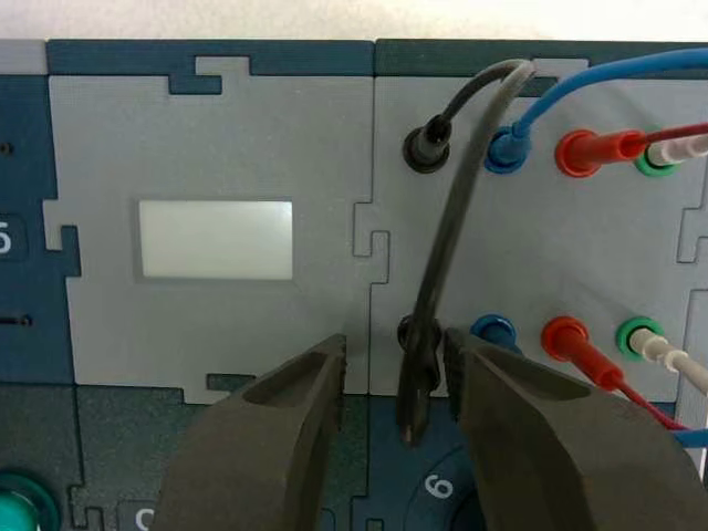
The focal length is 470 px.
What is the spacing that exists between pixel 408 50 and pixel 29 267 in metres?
0.139

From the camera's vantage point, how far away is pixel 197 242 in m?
0.152

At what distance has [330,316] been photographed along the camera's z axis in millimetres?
152

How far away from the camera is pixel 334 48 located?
0.454 feet

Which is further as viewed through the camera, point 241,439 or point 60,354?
point 60,354

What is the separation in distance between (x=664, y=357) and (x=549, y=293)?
35 mm

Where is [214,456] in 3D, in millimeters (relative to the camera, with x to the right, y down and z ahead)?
(-21, 29, 72)

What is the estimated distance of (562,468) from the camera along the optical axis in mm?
74

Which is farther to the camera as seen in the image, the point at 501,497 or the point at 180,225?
the point at 180,225

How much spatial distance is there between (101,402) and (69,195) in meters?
0.070

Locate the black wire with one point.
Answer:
(455, 226)

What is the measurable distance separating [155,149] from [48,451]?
11.3 centimetres

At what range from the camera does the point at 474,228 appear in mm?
143

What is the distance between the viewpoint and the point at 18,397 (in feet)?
0.540

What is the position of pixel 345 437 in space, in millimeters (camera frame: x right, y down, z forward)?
(-3, 58, 158)

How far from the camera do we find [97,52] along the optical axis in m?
0.143

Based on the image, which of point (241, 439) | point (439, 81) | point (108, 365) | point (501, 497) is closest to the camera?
point (241, 439)

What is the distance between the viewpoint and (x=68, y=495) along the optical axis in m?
0.170
